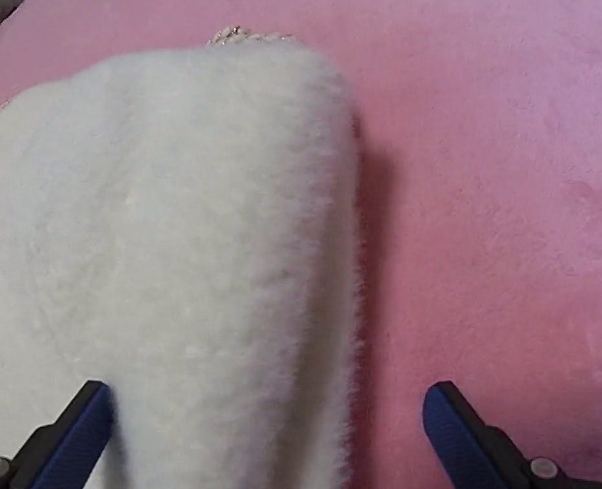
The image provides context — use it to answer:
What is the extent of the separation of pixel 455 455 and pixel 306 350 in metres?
0.049

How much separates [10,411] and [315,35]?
0.233 metres

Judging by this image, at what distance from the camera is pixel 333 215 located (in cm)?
11.5

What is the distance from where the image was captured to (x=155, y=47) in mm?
258

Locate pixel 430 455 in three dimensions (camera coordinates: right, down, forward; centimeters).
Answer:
(3.9, 6.1, 10.1)

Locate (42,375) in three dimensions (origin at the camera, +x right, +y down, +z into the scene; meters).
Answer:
(-0.098, 0.049, 0.121)

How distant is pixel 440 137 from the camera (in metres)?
0.138

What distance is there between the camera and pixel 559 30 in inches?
5.24

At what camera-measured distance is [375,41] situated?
0.169 m

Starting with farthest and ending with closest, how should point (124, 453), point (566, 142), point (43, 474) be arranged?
point (566, 142), point (124, 453), point (43, 474)

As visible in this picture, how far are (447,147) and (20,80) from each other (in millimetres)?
600

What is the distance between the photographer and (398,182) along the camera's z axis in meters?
0.138

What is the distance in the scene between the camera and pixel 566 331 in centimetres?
9.8

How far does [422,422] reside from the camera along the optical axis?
0.346 ft

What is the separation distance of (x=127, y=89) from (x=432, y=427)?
170 mm

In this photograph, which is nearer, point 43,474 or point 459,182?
point 43,474

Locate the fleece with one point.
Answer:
[153,293]

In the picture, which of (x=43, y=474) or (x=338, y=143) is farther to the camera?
(x=338, y=143)
